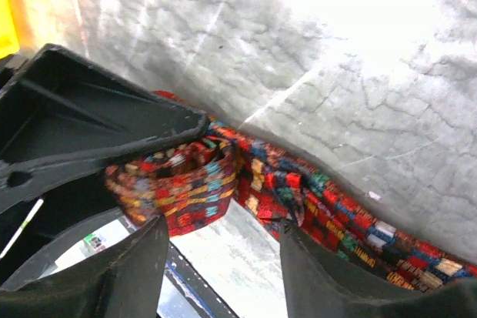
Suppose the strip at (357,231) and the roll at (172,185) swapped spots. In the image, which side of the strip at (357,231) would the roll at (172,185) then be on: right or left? Right
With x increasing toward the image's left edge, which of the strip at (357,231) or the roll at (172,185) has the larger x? The roll
